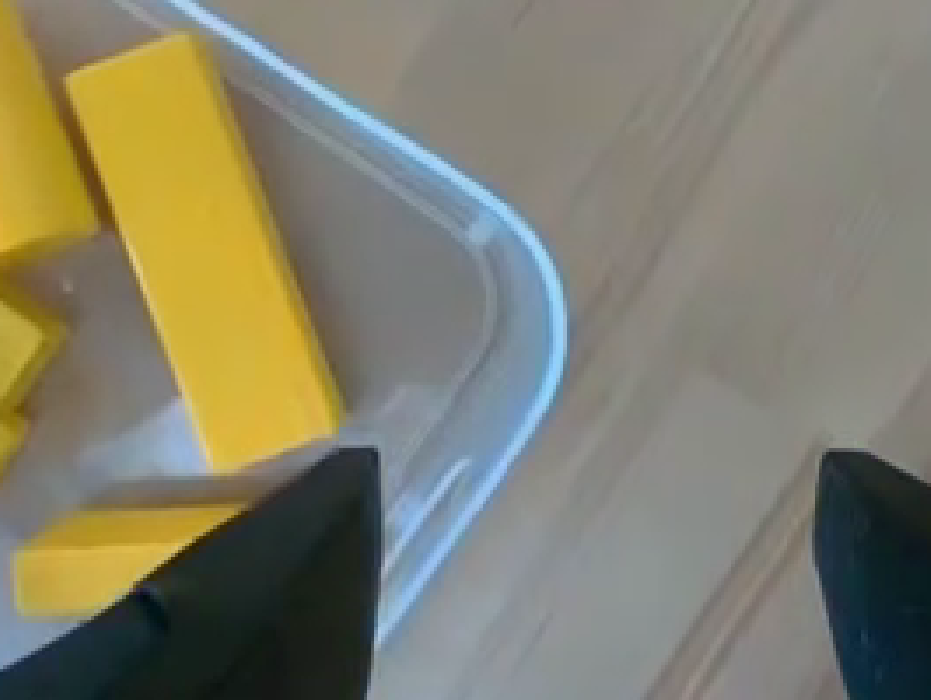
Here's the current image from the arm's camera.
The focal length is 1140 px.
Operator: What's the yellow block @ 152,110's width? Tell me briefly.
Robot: About 3.0 centimeters.
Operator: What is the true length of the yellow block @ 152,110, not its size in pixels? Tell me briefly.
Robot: around 8.9 centimeters
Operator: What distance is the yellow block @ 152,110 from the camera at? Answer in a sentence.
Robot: I'd estimate 23.7 centimeters.
